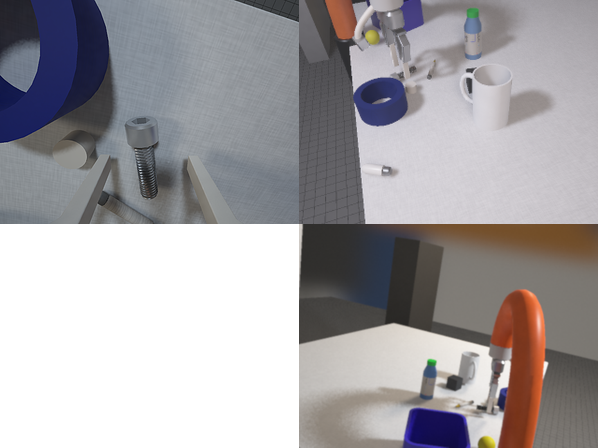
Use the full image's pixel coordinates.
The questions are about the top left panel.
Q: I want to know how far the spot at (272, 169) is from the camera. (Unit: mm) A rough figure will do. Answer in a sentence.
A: Judging by eye, the spot at (272, 169) is 135 millimeters from the camera.
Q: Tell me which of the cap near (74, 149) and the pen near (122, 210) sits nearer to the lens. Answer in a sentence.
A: Out of the cap near (74, 149) and the pen near (122, 210), closest to the camera is the cap.
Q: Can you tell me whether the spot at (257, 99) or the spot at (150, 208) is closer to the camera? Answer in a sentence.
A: Of the spot at (150, 208) and the spot at (257, 99), the one nearer the lens is the spot at (257, 99).
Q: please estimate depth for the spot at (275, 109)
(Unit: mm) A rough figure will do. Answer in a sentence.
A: In this image, the depth of the spot at (275, 109) is roughly 117 millimeters.
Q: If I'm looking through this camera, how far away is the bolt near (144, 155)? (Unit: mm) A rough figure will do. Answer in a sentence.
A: Looking through the camera, the bolt near (144, 155) is about 108 millimeters away.
